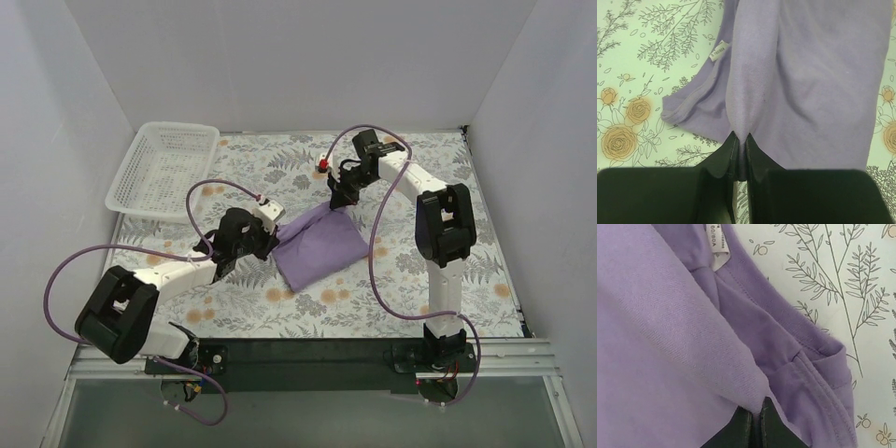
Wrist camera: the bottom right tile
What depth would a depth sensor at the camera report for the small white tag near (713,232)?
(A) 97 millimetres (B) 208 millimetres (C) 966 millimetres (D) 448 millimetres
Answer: B
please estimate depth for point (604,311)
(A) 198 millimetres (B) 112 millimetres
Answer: A
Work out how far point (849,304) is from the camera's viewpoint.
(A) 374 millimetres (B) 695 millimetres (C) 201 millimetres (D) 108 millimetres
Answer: C
